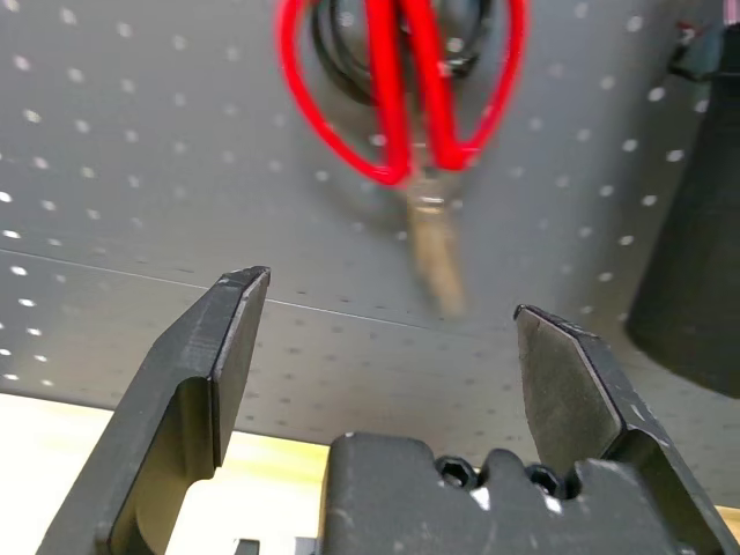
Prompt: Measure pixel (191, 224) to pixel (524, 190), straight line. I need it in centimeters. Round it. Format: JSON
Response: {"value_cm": 18}

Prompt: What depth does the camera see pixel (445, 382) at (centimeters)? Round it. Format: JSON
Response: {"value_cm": 31}

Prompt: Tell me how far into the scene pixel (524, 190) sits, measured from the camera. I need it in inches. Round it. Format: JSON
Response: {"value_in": 9}

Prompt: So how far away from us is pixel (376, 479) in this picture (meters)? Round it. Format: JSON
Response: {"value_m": 0.06}

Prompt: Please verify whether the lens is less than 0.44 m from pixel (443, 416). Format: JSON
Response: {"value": true}

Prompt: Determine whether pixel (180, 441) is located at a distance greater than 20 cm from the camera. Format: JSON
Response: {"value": false}

